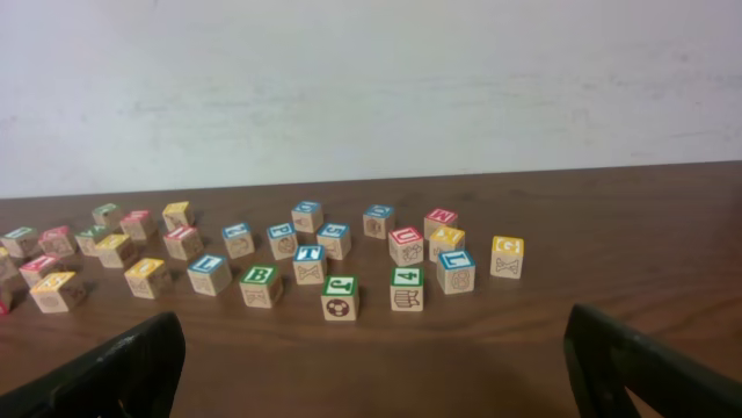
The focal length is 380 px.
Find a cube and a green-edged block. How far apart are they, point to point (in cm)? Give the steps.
Cube: at (261, 283), depth ≈ 36.0 cm
Green-edged block: at (341, 285), depth ≈ 35.0 cm
Offset across the image ≈ 7.7 cm
Depth offset = 36.0 - 35.0 = 1.0 cm
Straight-line distance = √(offset across the image² + depth offset²) = √(7.7² + 1.0²) = 7.8 cm
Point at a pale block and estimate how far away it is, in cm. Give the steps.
Position in the image: (333, 236)
Edge pixels: (333, 223), (333, 259)
Size in the image = 259 - 223 = 36 px
Physical size ≈ 4.2 cm
Distance from the camera = focal length · physical size / size in the image = 380 · 4.2 / 36 = 44.3 cm
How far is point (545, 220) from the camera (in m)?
0.476
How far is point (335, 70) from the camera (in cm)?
55.6
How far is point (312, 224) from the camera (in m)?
0.488
